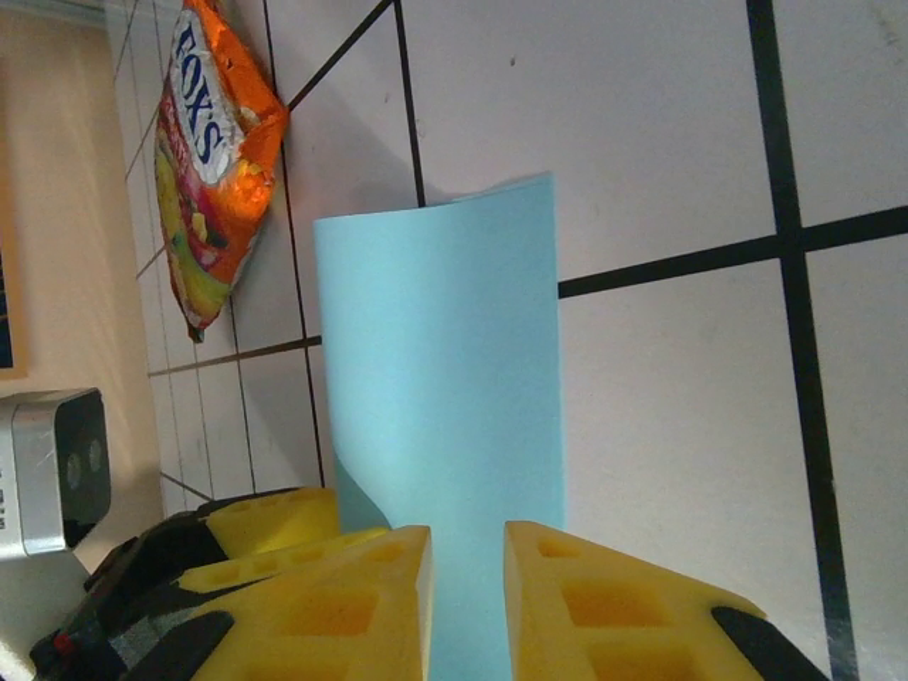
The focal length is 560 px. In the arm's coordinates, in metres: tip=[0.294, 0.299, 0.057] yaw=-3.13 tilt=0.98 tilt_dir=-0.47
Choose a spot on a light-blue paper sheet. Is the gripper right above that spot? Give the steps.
Light-blue paper sheet: at (440, 294)
Spot straight below the gripper: (632, 495)
Gap right in the image ≈ -0.061 m
Gap up in the image ≈ 0.045 m
Image right, in the arm's axes = (cos(yaw), sin(yaw)) = (cos(-3.13), sin(-3.13)) = (-1.000, -0.012)
Image up, in the arm's axes = (-sin(yaw), cos(yaw)) = (0.012, -1.000)
Move = gap right × image right + gap up × image up = -0.061 × (-1.000, -0.012) + 0.045 × (0.012, -1.000) = (0.062, -0.044) m
New position = tip + move = (0.294, 0.299) + (0.062, -0.044) = (0.356, 0.255) m
Length of the move = √(0.062² + (-0.044)²) = 0.076 m
Lined up (within 0.02 m)? 0.076 ≥ 0.02, so no
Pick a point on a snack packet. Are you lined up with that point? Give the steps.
Snack packet: at (222, 119)
Spot straight below the gripper: (632, 495)
Gap right in the image ≈ -0.181 m
Gap up in the image ≈ 0.123 m
Image right, in the arm's axes = (cos(yaw), sin(yaw)) = (cos(-3.13), sin(-3.13)) = (-1.000, -0.012)
Image up, in the arm's axes = (-sin(yaw), cos(yaw)) = (0.012, -1.000)
Move = gap right × image right + gap up × image up = -0.181 × (-1.000, -0.012) + 0.123 × (0.012, -1.000) = (0.182, -0.121) m
New position = tip + move = (0.294, 0.299) + (0.182, -0.121) = (0.476, 0.178) m
Length of the move = √(0.182² + (-0.121)²) = 0.219 m
Lined up (within 0.02 m)? 0.219 ≥ 0.02, so no
